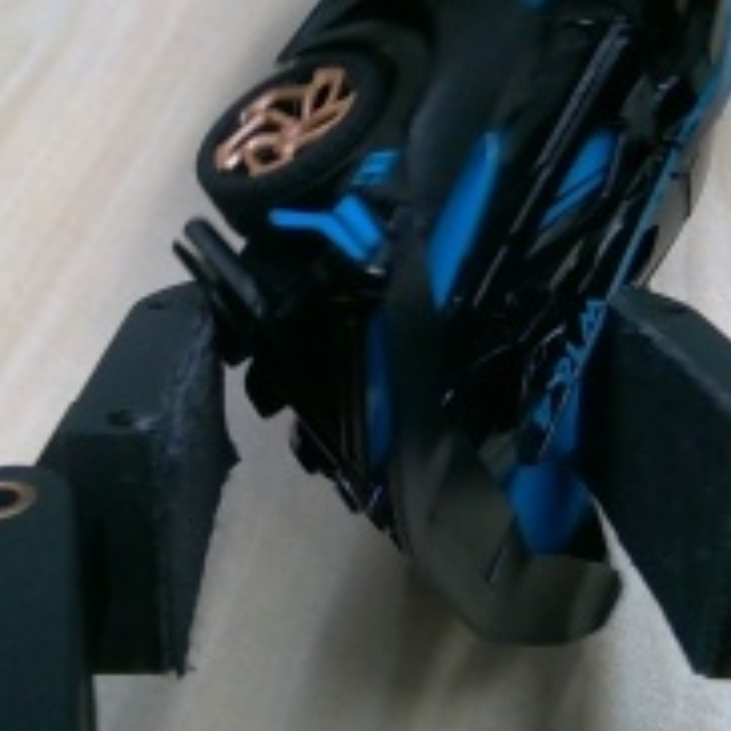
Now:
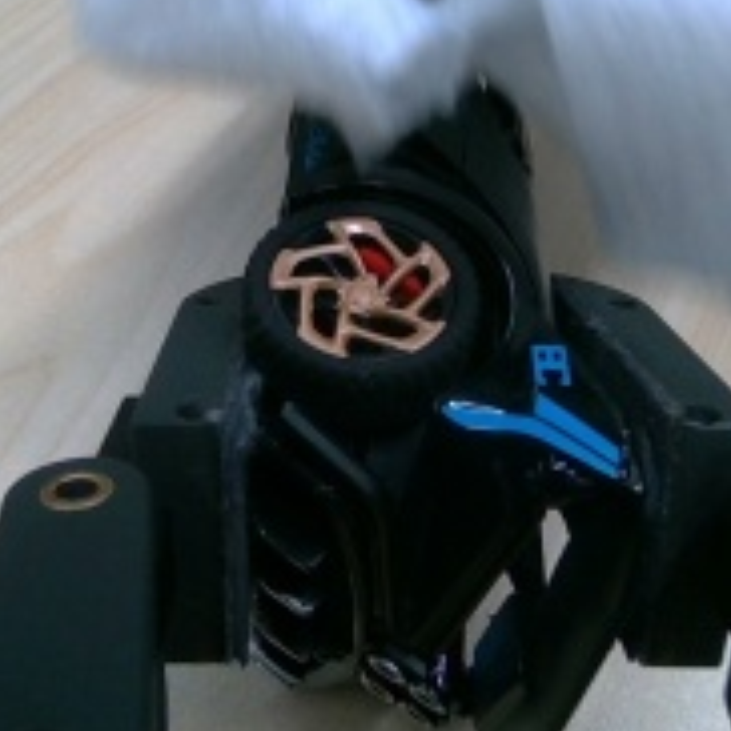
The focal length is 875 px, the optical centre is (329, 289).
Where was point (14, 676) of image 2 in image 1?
on the gripper
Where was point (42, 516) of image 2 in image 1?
on the gripper
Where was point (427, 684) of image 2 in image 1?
on the gripper
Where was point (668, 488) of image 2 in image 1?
on the gripper
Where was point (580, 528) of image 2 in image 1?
on the gripper
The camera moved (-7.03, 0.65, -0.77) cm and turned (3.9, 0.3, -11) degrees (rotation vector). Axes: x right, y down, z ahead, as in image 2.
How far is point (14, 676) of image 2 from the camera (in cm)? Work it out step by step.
Match in image 1: it moves with the camera, so can't triangulate
Depth by eye ≈ 5.1 cm
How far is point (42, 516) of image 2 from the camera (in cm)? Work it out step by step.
Match in image 1: it moves with the camera, so can't triangulate
Depth by eye ≈ 6.5 cm
